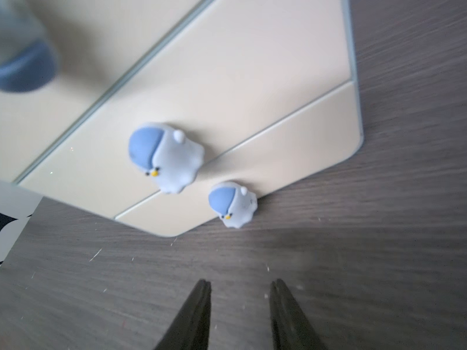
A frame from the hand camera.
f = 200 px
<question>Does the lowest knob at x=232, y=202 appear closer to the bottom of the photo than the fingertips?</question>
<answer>No</answer>
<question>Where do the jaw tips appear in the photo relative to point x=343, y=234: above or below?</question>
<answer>Below</answer>
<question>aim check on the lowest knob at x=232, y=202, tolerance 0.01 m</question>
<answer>No</answer>
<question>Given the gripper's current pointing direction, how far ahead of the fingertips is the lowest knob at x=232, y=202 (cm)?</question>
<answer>Approximately 3 cm</answer>
